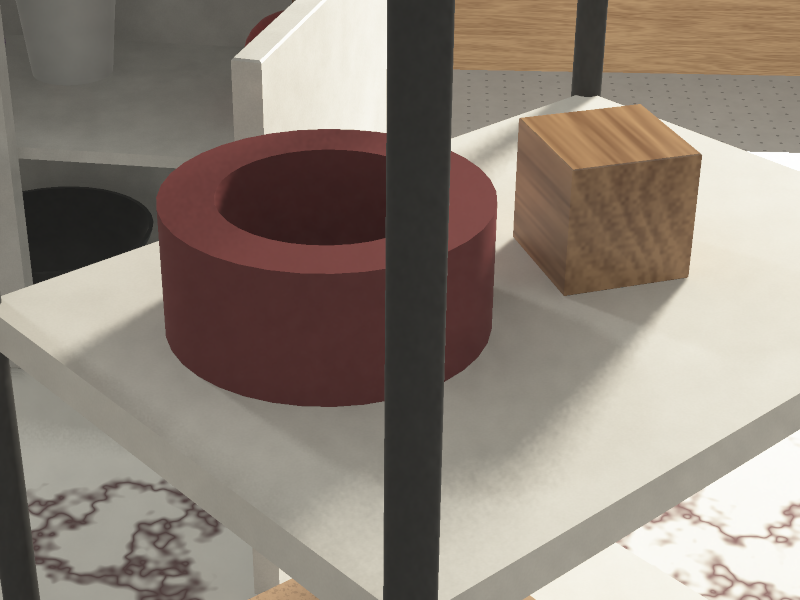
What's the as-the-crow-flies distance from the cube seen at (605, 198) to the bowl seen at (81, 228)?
0.679 m
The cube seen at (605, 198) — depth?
0.545 m
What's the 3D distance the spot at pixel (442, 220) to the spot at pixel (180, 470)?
0.168 m
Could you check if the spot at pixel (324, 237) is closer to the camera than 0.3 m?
No
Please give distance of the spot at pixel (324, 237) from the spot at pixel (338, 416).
0.101 m
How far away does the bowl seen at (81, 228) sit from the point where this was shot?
1.150 m
